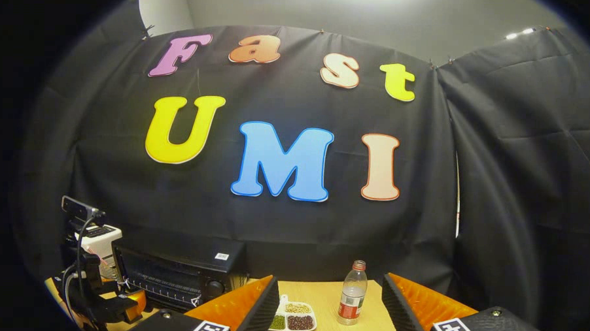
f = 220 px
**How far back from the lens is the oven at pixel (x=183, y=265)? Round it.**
35 centimetres

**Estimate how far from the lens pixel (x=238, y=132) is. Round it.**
74 centimetres

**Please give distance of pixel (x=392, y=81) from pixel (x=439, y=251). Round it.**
94 centimetres

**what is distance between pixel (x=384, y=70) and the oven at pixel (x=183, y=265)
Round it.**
118 centimetres

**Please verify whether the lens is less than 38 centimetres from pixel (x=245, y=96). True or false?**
false

